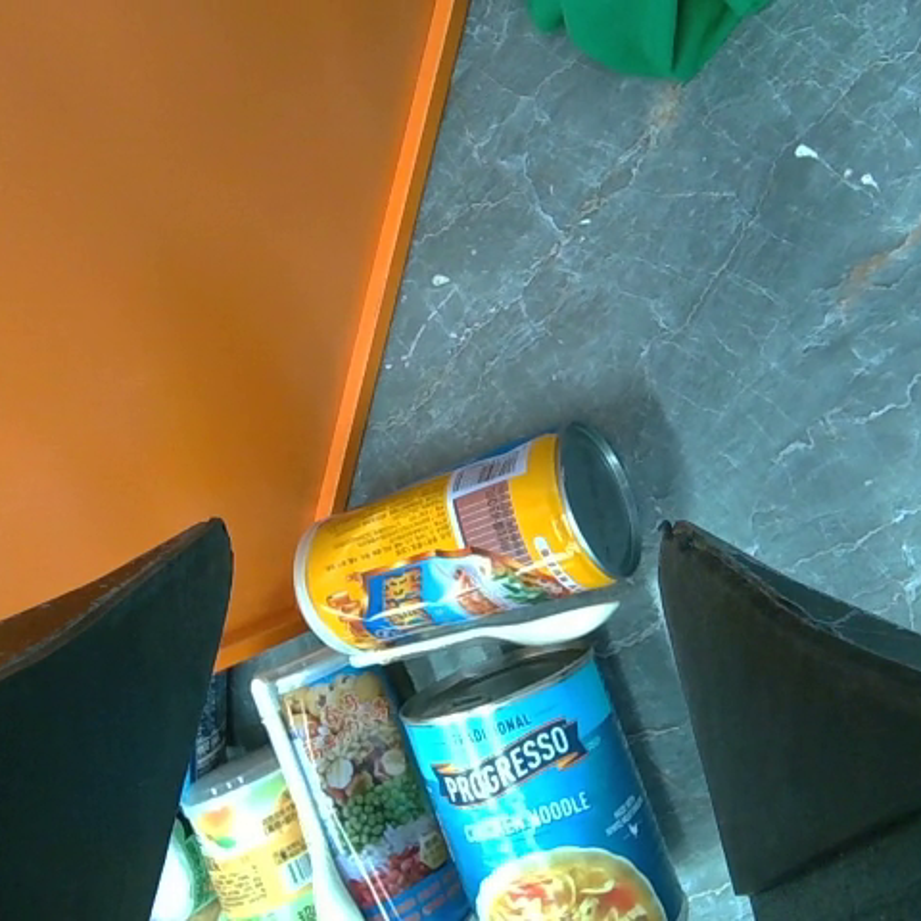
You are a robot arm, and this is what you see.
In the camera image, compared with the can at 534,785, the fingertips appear higher.
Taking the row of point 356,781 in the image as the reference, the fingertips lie above it.
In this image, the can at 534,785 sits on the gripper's right.
